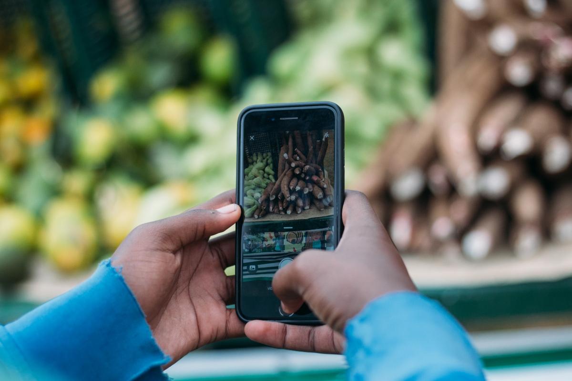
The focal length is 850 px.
Query: What is the direct line distance between the black phone case at <336, 188> and the smartphone at <285, 197>?
a. 28 mm
b. 41 mm
c. 62 mm
d. 93 mm
Result: b
Query: Determine whether the black phone case at <336, 188> is positioned at a distance of less than 1300 mm from the camera.
a. No
b. Yes
Result: b
Query: For this image, determine the depth of the smartphone at <285, 197>.
a. 430 mm
b. 658 mm
Result: b
Query: In three-dimensional space, how far apart are the point at <326, 309> and the point at <209, 295>?
a. 173 mm
b. 115 mm
Result: a
